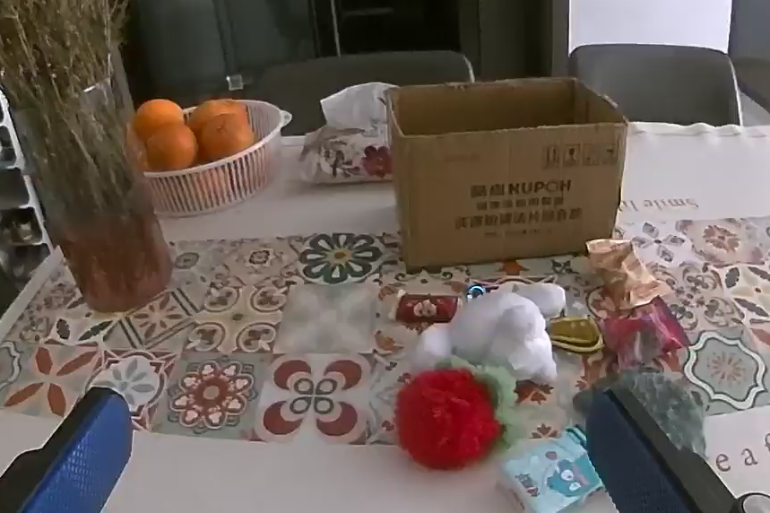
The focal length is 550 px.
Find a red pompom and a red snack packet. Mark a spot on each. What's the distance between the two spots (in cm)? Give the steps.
Red pompom: at (446, 425), depth ≈ 35.4 cm
Red snack packet: at (645, 332), depth ≈ 43.0 cm
Difference across the image ≈ 19.6 cm
Depth difference = 43.0 - 35.4 = 7.6 cm
Total distance = √(difference across the image² + depth difference²) = √(19.6² + 7.6²) = 21.0 cm
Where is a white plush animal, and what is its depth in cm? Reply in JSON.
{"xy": [497, 328], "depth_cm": 42.2}
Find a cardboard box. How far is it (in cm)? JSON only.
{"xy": [511, 166], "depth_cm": 50.6}
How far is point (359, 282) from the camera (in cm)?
57.5
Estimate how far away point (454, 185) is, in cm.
51.8
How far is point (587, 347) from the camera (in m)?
0.44
